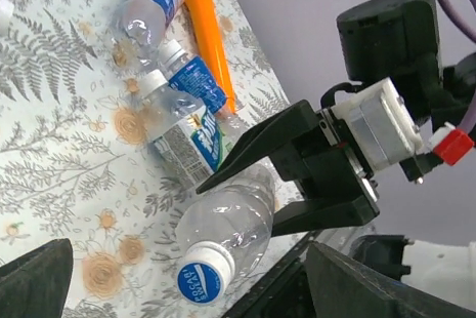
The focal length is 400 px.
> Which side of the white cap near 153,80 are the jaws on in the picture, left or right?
right
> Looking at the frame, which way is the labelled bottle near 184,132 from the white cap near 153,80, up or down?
down
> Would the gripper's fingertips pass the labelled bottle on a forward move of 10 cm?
Nope.
